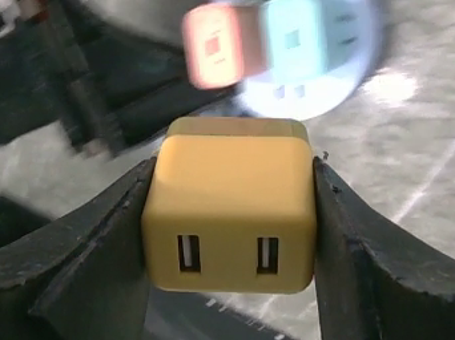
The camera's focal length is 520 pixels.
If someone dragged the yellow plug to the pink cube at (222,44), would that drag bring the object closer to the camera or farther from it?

farther

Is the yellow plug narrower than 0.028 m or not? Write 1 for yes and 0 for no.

0

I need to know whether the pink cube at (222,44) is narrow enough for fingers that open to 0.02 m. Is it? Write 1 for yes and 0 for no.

0

